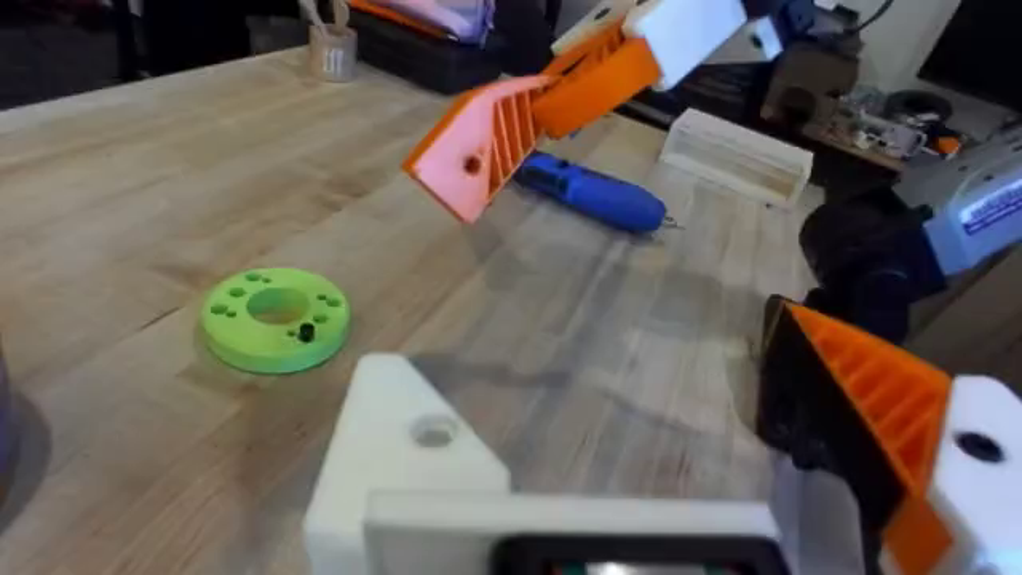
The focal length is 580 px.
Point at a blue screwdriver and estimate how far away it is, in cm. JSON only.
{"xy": [604, 198], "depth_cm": 59.0}
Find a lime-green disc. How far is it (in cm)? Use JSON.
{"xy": [275, 310], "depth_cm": 39.4}
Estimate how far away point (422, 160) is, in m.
0.30
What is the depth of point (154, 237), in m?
0.44
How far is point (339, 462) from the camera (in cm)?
10.6
